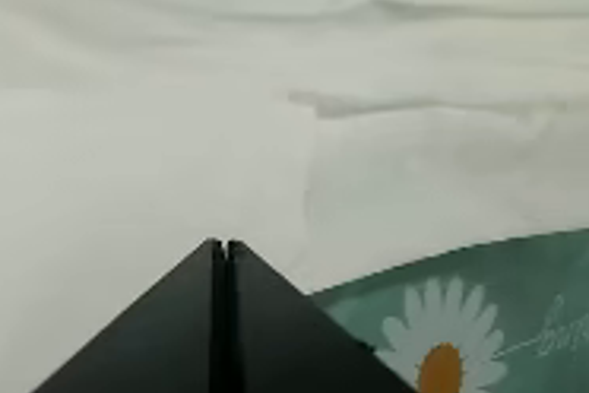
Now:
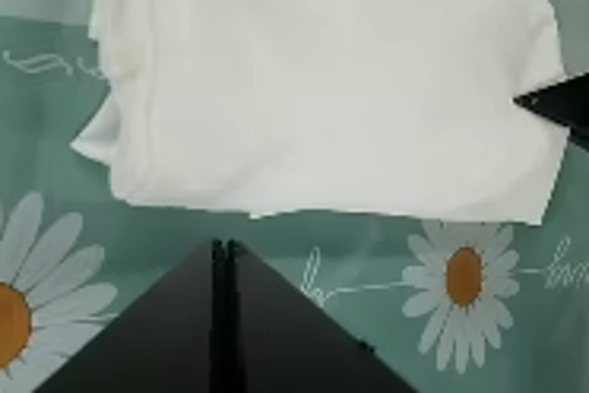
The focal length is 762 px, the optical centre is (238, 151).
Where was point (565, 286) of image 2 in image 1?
[560, 349]
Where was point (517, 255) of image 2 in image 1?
[501, 334]
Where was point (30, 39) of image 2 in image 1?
out of view
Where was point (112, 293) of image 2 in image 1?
out of view
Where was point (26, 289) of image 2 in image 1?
out of view
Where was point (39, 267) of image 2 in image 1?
out of view
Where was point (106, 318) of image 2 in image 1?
out of view
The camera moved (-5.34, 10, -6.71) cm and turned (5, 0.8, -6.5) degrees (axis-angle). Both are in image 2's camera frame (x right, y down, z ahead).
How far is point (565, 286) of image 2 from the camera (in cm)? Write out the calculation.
Match in image 1: (560, 349)
Lens distortion: small
Corrected for the turn = (560, 349) rotated by (-5, -0.8, 6.5) degrees = (528, 456)
Disparity in y = 456 - 286 = 170 px
Pixels from centre = 456 - 151 = 305 px
Depth = (focal length * move down - pixels from centre * move ahead) / disparity = (762 * 10 - 305 * (-6.71)) / 170 = (7620 - (-2046.55)) / 170 = 9666.55 / 170 = 56.9 cm
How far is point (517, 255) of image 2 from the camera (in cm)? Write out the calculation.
Match in image 1: (501, 334)
Lens distortion: small
Corrected for the turn = (501, 334) rotated by (-5, -0.8, 6.5) degrees = (469, 434)
Disparity in y = 434 - 255 = 179 px
Pixels from centre = 434 - 151 = 283 px
Depth = (focal length * move down - pixels from centre * move ahead) / disparity = (762 * 10 - 283 * (-6.71)) / 179 = (7620 - (-1898.93)) / 179 = 9518.93 / 179 = 53.2 cm
